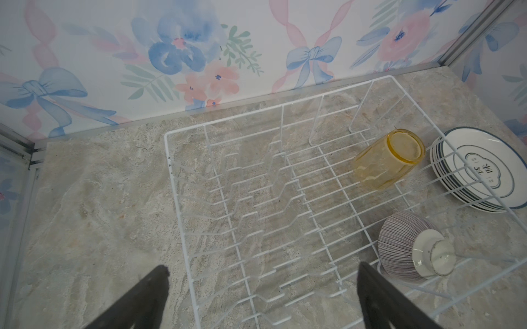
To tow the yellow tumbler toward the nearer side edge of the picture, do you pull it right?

yes

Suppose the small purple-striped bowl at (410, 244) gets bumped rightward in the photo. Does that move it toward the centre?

no

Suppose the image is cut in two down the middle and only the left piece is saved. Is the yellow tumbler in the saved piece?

no

